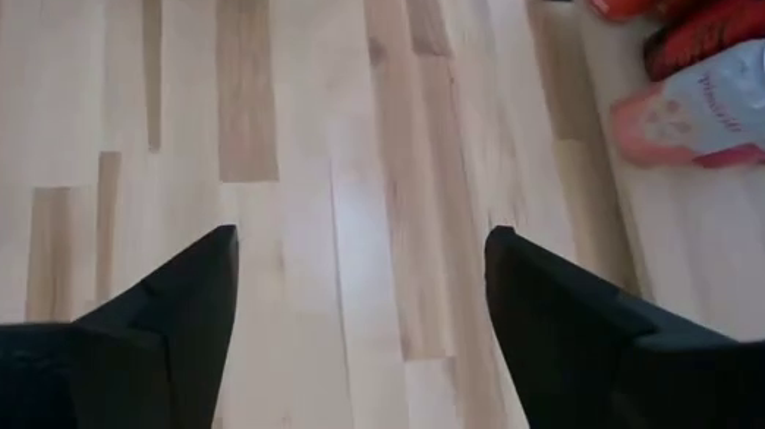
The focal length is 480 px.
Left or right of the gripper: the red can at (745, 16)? right
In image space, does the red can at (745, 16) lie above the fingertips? yes
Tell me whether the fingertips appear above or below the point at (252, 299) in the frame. above
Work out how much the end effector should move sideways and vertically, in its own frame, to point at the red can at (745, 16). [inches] right: 11.9; up: 1.5
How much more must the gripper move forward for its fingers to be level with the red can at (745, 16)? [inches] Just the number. 10.6
